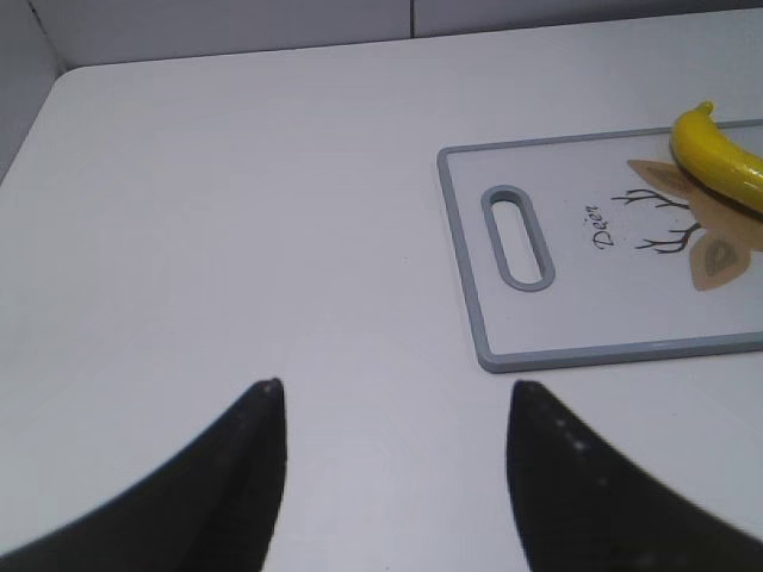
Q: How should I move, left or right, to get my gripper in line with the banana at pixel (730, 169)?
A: Right, no doubt.
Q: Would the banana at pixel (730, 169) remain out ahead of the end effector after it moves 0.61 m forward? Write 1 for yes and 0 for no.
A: 0
